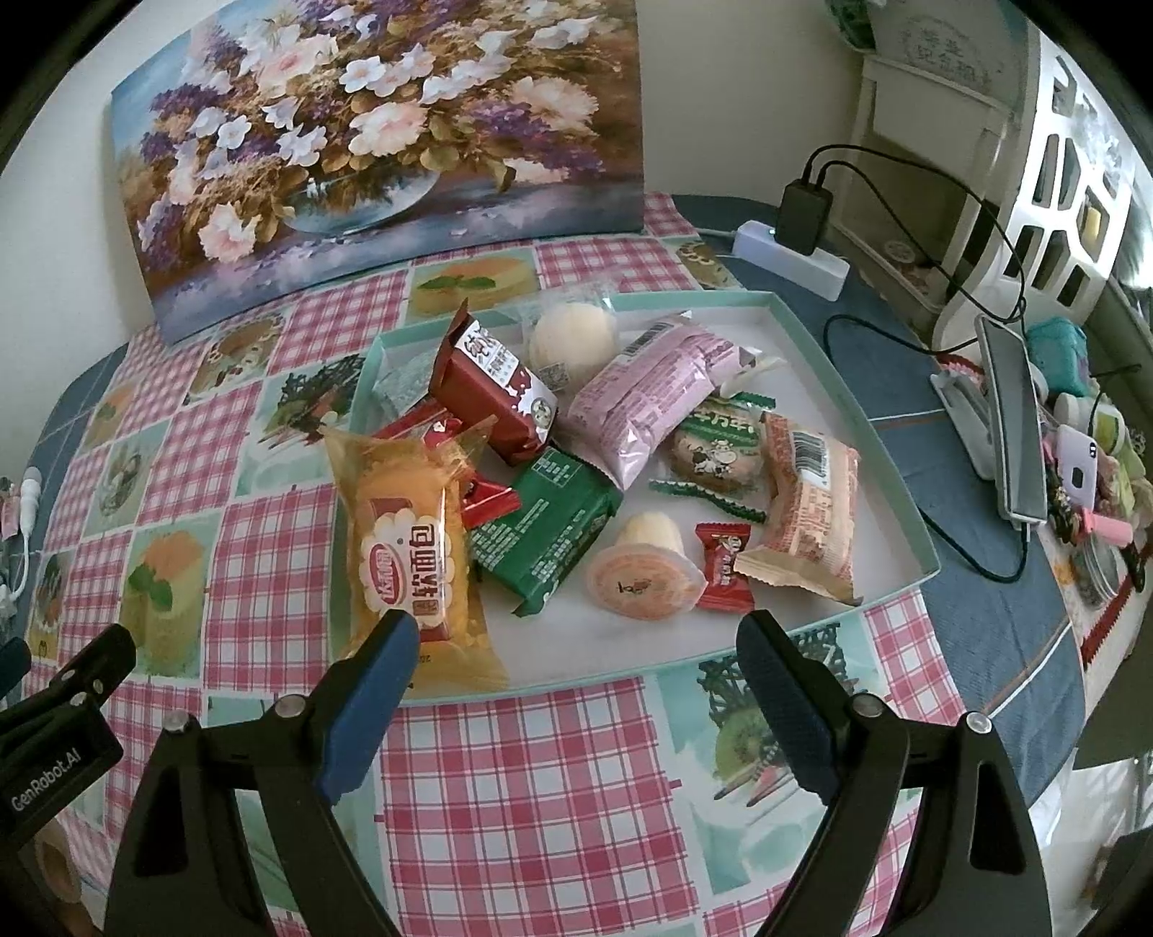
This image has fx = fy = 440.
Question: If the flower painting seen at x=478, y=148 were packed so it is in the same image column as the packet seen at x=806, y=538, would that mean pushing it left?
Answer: No.

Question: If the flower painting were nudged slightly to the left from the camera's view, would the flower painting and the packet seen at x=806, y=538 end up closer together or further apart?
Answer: Further apart.

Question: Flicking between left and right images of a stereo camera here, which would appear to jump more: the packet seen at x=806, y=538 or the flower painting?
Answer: The packet.

